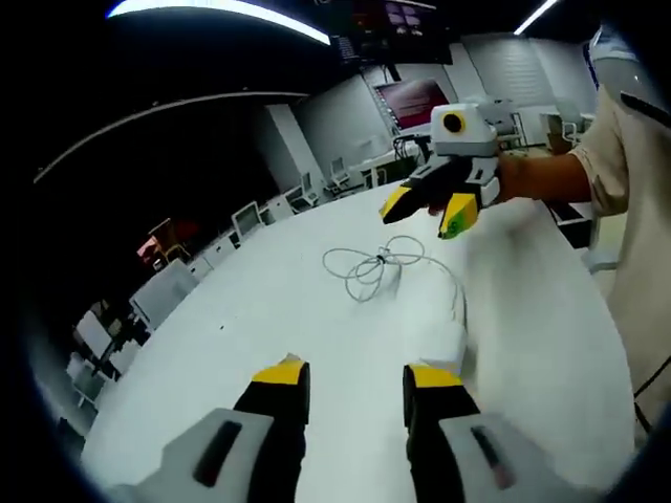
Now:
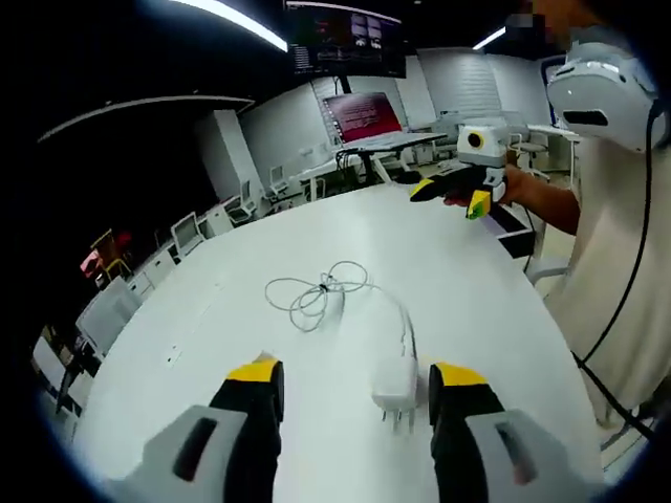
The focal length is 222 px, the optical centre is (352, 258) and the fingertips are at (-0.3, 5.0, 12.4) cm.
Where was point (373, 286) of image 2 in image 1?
[430, 259]
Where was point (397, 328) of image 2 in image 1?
[451, 298]
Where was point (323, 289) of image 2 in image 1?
[380, 260]
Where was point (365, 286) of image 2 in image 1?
[422, 259]
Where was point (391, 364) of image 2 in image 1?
[438, 335]
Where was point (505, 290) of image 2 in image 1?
[559, 270]
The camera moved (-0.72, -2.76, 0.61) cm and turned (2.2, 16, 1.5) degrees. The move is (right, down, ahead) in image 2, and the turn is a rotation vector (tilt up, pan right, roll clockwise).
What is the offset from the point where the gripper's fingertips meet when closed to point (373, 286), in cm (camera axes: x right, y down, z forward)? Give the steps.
Match in image 1: (430, 259)
Lens distortion: small
With the camera's turn undone = (430, 259) rotated by (-2.2, -16, -1.5) degrees = (365, 266)
Parallax in y = 266 − 286 = -20 px
Pixels from centre = 266 − 258 = 8 px
Depth = (focal length × move down − pixels from centre × move ahead) ÷ parallax = (222 × (-2.76) − 8 × 0.61) ÷ (-20) = (-612.72 − 4.88) ÷ (-20) = -617.6 ÷ (-20) = 30.9 cm
Right of the camera = (x − centre x) × depth ÷ focal length = (373 − 352) × 30.9 ÷ 222 = 2.9 cm
Down from the camera = (y − centre y) × depth ÷ focal length = (286 − 258) × 30.9 ÷ 222 = 3.9 cm
Offset = (right, down, depth) − fingertips = (2.9, 3.9, 30.9) − (-0.3, 5.0, 12.4) = (3.2, -1.1, 18.5) cm
Would the fingertips close on that exact spot? no
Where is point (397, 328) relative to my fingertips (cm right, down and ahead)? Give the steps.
Match in image 1: (451, 298)
Lens distortion: small
With the camera's turn undone = (451, 298) rotated by (-2.2, -16, -1.5) degrees = (385, 302)
Parallax in y = 302 − 328 = -26 px
Pixels from centre = 302 − 258 = 44 px
Depth = (focal length × move down − pixels from centre × move ahead) ÷ parallax = (222 × (-2.76) − 44 × 0.61) ÷ (-26) = (-612.72 − 26.84) ÷ (-26) = -639.56 ÷ (-26) = 24.6 cm
Right of the camera ≈ 5.3 cm
Down from the camera ≈ 8.1 cm
Offset = (right, down, depth) − fingertips = (5.3, 8.1, 24.6) − (-0.3, 5.0, 12.4) = (5.6, 3.1, 12.2) cm
Would the fingertips close on that exact spot? no
